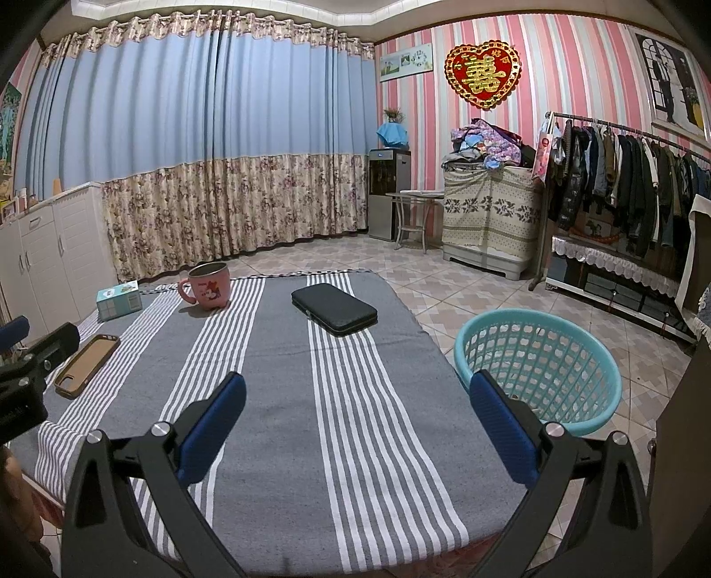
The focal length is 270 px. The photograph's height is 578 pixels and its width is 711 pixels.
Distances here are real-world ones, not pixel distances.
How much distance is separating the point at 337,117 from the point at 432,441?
123.10 inches

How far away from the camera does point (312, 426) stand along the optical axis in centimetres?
23.1

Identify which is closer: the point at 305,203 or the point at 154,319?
the point at 154,319

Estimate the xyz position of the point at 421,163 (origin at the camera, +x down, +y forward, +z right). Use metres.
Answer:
(-1.391, 2.700, 0.709)

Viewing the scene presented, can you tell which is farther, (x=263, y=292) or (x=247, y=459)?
(x=263, y=292)

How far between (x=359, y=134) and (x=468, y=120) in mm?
1266

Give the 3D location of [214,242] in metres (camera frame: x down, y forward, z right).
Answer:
(-0.448, 2.235, -1.299)

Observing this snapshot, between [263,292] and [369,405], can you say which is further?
[263,292]

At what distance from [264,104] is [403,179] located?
1.665m

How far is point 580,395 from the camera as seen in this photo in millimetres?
298

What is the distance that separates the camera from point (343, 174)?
9.392 feet

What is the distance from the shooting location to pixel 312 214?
9.321 feet

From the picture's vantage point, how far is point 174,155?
5.642 ft

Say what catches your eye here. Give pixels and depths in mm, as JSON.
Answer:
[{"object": "striped cloth", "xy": [276, 391], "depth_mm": 275}]

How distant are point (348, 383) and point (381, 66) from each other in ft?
12.082

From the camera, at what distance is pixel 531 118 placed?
1659mm

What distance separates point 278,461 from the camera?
0.624 ft

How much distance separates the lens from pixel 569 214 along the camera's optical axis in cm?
133.0
